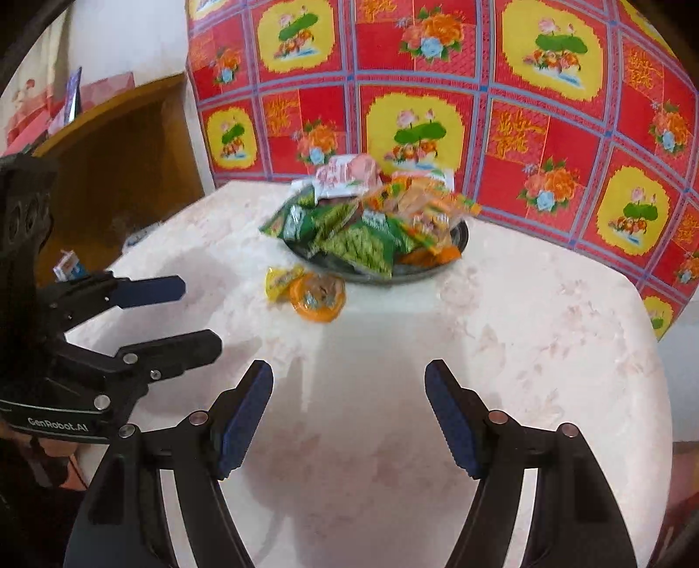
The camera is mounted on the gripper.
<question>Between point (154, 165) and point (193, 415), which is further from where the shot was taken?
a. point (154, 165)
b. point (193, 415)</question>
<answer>a. point (154, 165)</answer>
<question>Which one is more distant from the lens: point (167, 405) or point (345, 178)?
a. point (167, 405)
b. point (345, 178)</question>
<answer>b. point (345, 178)</answer>
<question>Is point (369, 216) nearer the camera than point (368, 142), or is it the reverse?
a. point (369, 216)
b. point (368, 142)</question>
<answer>a. point (369, 216)</answer>
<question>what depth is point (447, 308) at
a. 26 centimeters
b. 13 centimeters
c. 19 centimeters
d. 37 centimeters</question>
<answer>c. 19 centimeters</answer>
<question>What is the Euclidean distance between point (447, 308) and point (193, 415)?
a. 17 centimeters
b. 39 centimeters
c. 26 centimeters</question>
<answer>a. 17 centimeters</answer>
